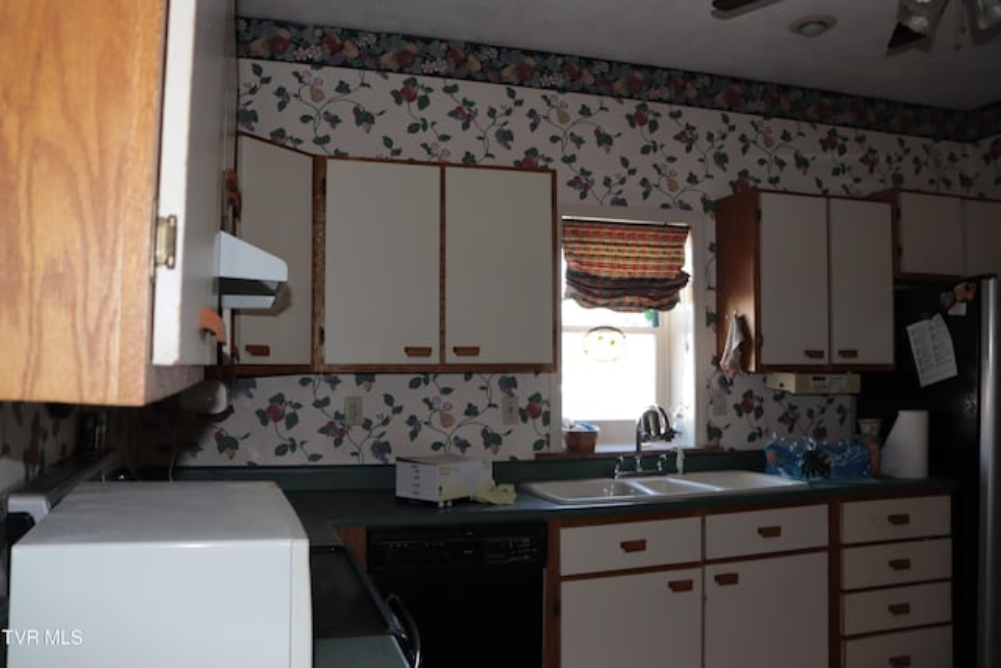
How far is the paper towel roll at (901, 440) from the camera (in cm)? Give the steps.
Opposite edges: (903, 410), (903, 479)
True span ≈ 29.2 cm
Apparent span = 479 − 410 = 69 px
Focal length ≈ 810 px
Depth = focal length × true span ÷ apparent span = 810 × 29.2 ÷ 69 = 342.8 cm
